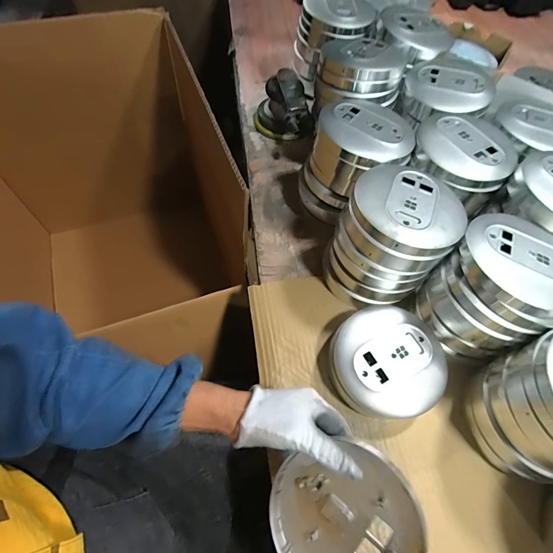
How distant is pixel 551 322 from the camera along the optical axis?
13.90 inches

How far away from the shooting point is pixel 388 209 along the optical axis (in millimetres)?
387

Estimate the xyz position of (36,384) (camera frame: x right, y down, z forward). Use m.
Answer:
(-0.199, 0.089, 0.284)

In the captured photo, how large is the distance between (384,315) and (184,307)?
315 mm

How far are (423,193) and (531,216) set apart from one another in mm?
146

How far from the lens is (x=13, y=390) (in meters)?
0.26

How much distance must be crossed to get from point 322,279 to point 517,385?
0.27 m

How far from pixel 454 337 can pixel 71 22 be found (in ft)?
2.44

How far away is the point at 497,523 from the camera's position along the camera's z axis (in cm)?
38.3

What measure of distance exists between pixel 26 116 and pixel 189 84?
0.33 metres

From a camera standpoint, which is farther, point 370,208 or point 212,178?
point 212,178

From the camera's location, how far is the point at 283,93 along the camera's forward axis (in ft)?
1.97

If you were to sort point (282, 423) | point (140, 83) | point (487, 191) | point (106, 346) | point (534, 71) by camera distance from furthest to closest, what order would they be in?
point (534, 71), point (140, 83), point (487, 191), point (106, 346), point (282, 423)

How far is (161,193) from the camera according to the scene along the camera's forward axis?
1.05 m

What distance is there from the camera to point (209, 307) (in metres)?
0.58

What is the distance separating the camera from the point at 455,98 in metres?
0.53

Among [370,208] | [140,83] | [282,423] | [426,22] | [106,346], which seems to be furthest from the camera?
[140,83]

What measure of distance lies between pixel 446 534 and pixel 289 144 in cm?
63.1

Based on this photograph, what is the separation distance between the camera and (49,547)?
0.773 feet

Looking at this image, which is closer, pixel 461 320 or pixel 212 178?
pixel 461 320

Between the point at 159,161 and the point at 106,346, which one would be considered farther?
the point at 159,161

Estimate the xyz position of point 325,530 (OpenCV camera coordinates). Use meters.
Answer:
(0.045, 0.237, 0.318)

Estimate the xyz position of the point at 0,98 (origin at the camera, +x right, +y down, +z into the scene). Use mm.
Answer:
(-508, -328, 628)
